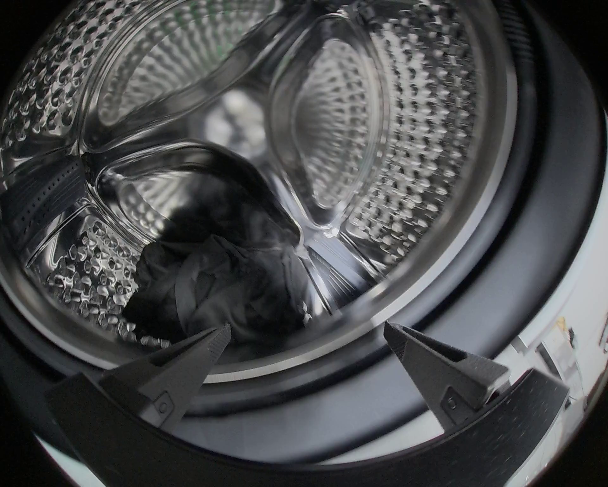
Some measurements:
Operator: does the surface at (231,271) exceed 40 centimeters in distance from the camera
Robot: no
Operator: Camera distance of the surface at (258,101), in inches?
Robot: Maybe 6.2 inches.
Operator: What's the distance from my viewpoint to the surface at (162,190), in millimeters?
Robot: The depth is 193 millimeters.
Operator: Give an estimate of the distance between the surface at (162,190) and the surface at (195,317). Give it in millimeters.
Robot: Close to 192 millimeters.
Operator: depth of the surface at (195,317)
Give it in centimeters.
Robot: About 14.2 centimeters from the camera.
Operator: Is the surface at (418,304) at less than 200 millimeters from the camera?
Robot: yes
